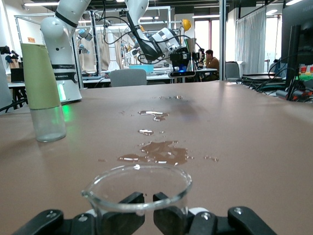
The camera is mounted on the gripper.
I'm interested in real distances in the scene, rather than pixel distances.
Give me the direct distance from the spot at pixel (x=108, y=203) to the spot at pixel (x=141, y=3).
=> ~93.0 cm
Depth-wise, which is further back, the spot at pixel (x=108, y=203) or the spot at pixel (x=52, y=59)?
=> the spot at pixel (x=52, y=59)
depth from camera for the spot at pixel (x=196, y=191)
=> ~29.3 cm
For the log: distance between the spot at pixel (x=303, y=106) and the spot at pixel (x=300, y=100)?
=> ~19.6 cm
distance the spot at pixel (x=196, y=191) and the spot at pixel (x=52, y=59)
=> ~97.5 cm
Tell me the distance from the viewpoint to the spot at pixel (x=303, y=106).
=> ~70.9 cm
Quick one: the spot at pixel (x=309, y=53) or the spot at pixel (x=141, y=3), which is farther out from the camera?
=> the spot at pixel (x=309, y=53)
